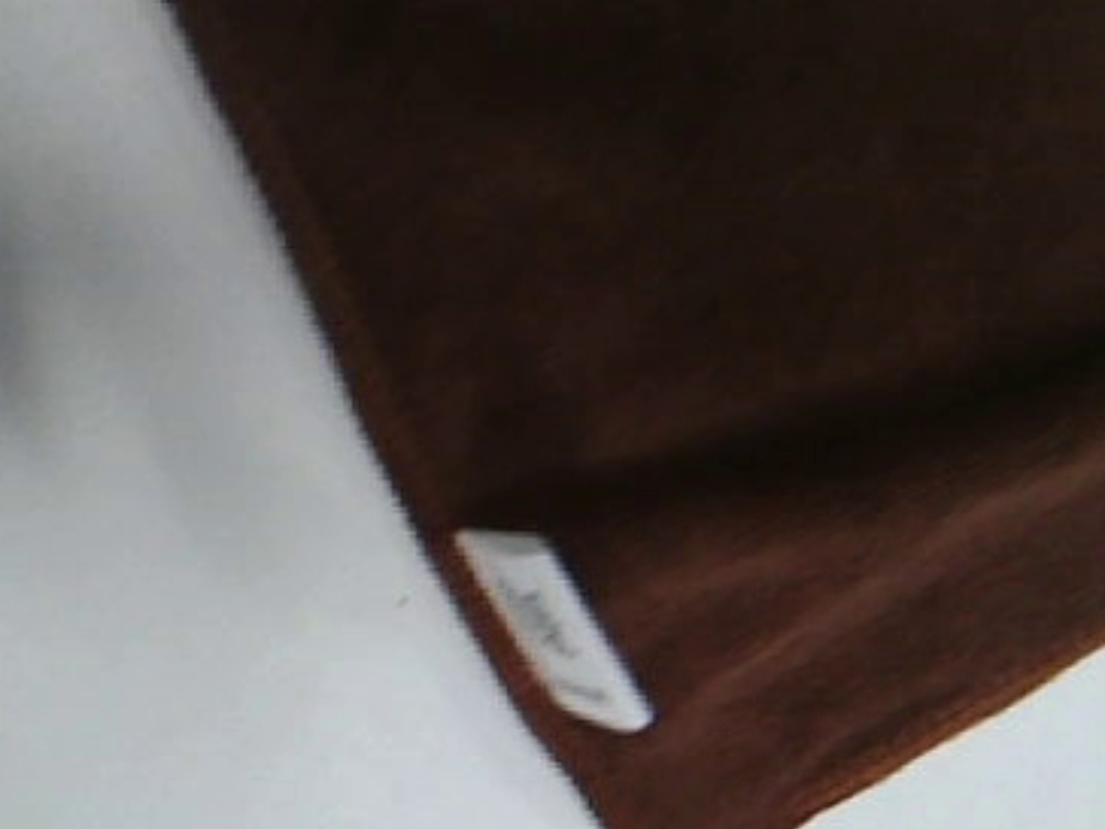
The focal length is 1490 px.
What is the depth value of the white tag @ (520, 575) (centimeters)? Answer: 21 centimeters
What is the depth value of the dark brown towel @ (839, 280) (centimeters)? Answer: 20 centimeters
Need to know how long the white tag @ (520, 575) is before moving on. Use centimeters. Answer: 3 centimeters
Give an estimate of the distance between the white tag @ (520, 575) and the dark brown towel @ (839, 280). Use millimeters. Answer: 56 millimeters
